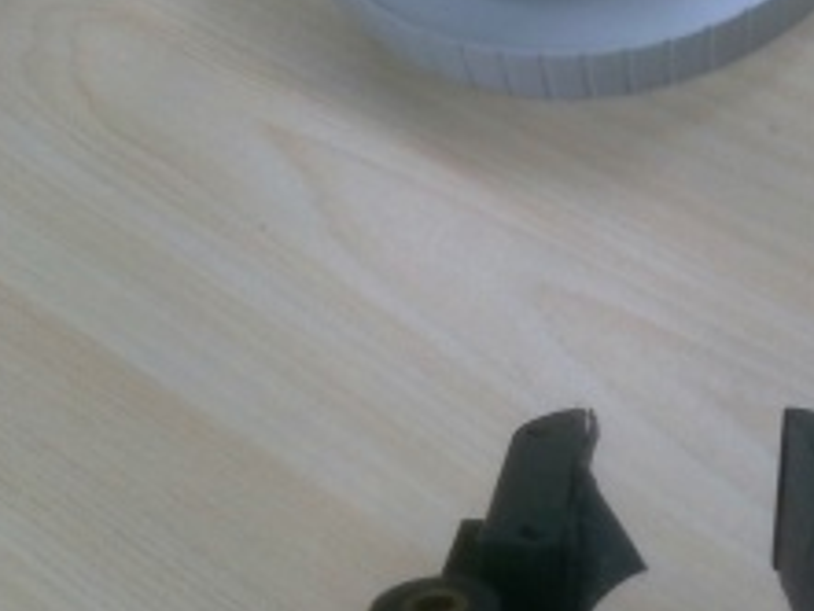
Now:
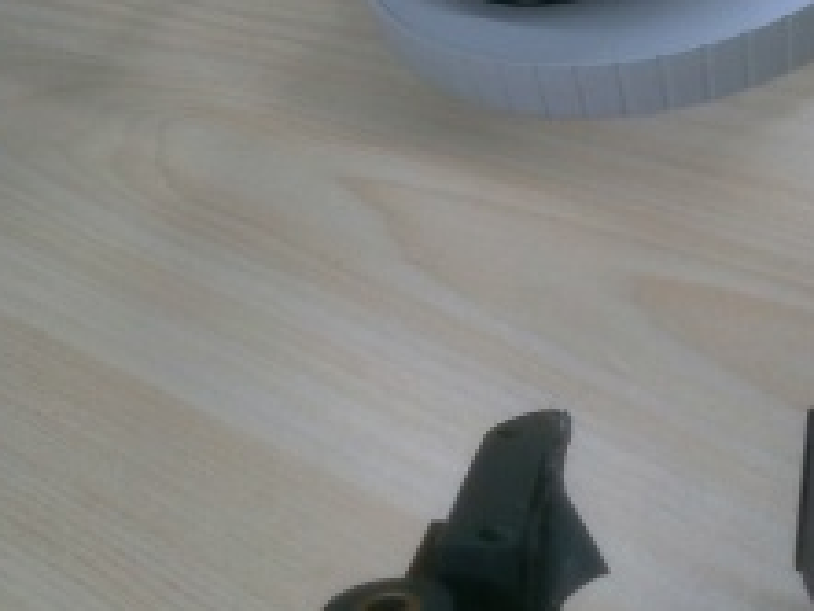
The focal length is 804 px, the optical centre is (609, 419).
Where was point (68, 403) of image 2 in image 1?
[4, 343]
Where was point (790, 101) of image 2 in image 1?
[706, 106]
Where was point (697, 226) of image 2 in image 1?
[602, 236]
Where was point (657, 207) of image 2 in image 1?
[567, 209]
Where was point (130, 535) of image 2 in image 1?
[76, 483]
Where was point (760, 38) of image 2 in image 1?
[683, 43]
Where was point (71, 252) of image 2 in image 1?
out of view
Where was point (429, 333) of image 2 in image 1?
[347, 315]
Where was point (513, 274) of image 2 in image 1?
[429, 263]
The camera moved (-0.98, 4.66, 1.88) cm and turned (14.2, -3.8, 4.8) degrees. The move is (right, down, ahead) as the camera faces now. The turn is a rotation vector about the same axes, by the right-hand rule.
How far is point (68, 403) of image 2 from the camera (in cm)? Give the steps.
Same point in image 1: (4, 343)
Lens distortion: small
With the camera's turn undone = (4, 343) rotated by (-14.2, 3.8, -4.8) degrees = (80, 590)
Parallax in y = 590 - 403 = 187 px
Pixels from centre = 590 - 419 = 171 px
Depth = (focal length × move down - pixels from centre × move ahead) / parallax = (804 × 4.66 - 171 × 1.88) / 187 = (3746.64 - 321.48) / 187 = 3425.16 / 187 = 18.3 cm
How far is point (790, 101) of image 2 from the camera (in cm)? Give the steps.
Same point in image 1: (706, 106)
Lens distortion: small
With the camera's turn undone = (706, 106) rotated by (-14.2, 3.8, -4.8) degrees = (736, 309)
Parallax in y = 309 - 101 = 208 px
Pixels from centre = 309 - 419 = -110 px
Depth = (focal length × move down - pixels from centre × move ahead) / parallax = (804 × 4.66 - (-110) × 1.88) / 208 = (3746.64 - (-206.8)) / 208 = 3953.44 / 208 = 19.0 cm
